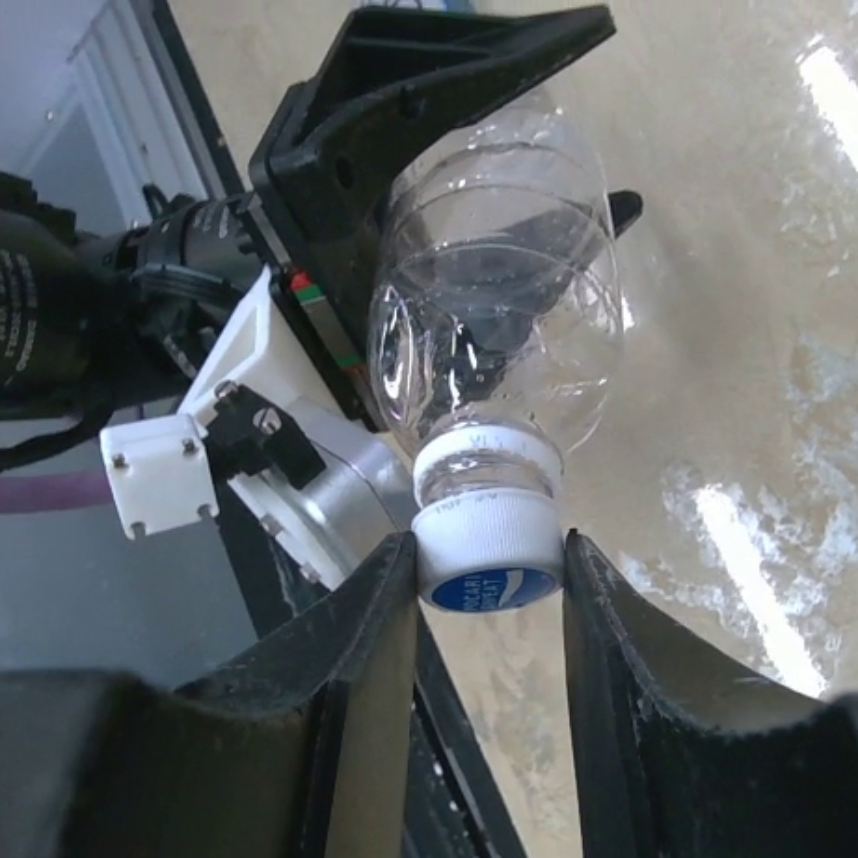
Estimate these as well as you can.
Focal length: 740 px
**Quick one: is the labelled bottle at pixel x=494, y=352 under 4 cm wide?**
no

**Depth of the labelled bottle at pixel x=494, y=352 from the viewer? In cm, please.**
About 16.5 cm.

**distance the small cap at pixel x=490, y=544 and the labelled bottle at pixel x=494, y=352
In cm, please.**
~5.1 cm

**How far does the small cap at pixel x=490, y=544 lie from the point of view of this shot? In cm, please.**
The small cap at pixel x=490, y=544 sits about 13.3 cm away.

